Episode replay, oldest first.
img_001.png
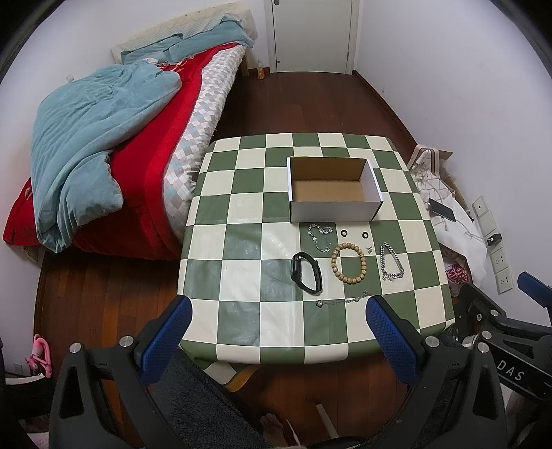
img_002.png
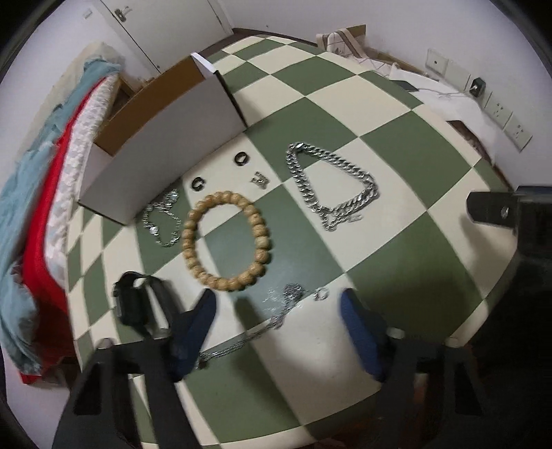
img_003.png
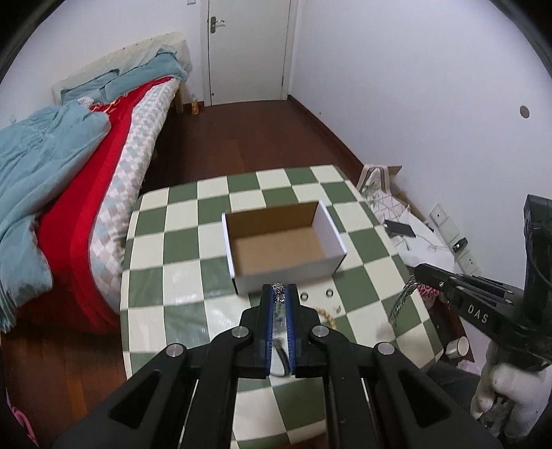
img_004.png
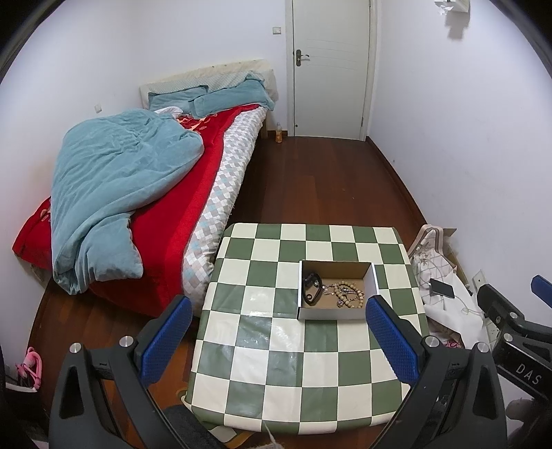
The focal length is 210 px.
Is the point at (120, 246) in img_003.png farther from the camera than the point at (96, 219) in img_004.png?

No.

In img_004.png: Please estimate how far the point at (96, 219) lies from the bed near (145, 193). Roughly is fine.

20 cm.

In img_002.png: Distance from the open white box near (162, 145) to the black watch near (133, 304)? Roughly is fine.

13 cm.

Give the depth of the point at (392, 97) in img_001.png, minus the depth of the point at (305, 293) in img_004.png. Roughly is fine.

72 cm.

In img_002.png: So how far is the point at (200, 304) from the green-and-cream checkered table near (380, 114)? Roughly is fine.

20 cm.

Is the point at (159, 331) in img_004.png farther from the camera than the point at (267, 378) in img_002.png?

No.

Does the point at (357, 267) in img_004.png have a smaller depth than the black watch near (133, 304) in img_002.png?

No.

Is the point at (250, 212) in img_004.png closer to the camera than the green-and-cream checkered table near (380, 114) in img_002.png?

No.

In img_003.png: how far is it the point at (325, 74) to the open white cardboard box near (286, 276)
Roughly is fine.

165 cm.

